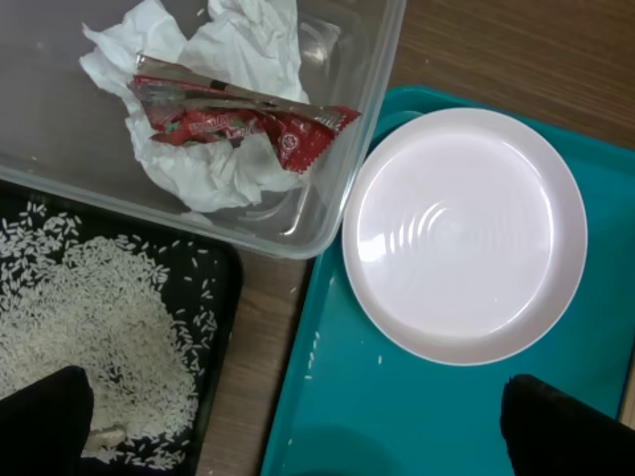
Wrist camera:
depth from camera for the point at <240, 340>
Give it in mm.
315 millimeters
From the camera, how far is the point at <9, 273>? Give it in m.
0.29 meters
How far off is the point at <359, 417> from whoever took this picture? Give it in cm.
33 centimeters
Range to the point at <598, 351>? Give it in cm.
35 centimeters
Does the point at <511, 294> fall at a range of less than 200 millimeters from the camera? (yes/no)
no
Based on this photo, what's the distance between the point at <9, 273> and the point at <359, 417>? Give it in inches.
11 inches
